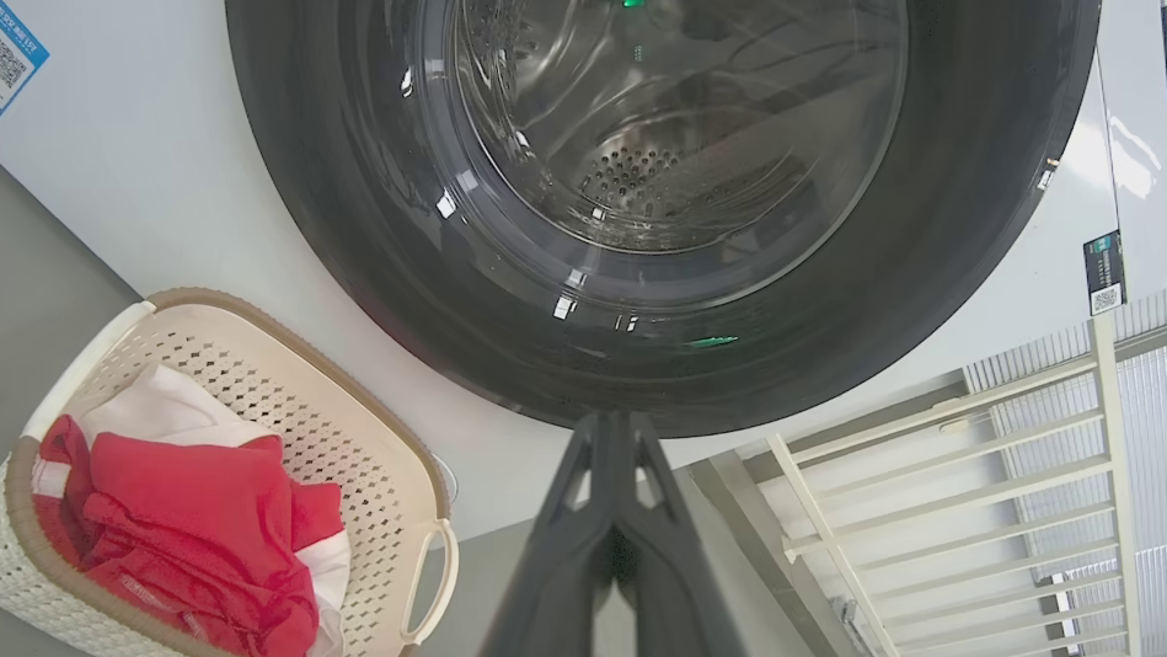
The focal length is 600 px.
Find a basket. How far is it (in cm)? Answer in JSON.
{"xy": [194, 331], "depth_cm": 42.4}
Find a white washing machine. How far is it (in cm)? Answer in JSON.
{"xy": [691, 163], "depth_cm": 41.8}
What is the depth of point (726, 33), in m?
0.364
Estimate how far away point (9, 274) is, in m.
0.422
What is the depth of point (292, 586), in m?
0.431
